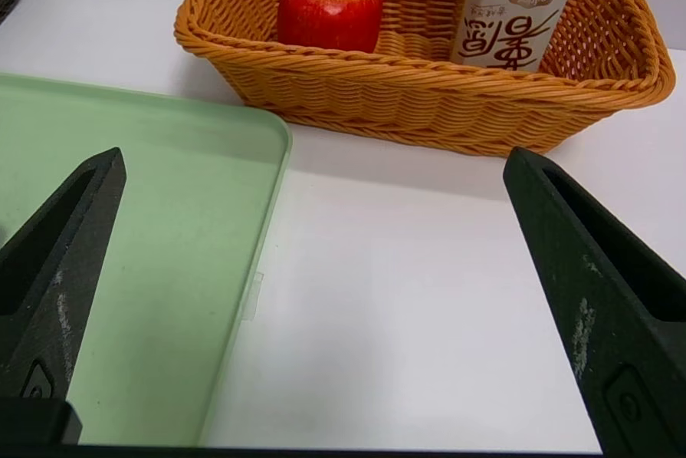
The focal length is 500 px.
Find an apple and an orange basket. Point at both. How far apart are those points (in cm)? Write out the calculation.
Apple: pixel (329, 18), depth ≈ 34.7 cm
Orange basket: pixel (393, 94), depth ≈ 32.1 cm
Gap in the image plane ≈ 7.0 cm
Depth gap = 34.7 - 32.1 = 2.6 cm
Total distance = √(gap in the image plane² + depth gap²) = √(7.0² + 2.6²) = 7.5 cm
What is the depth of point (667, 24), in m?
0.436
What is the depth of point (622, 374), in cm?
8.0
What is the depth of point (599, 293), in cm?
8.7
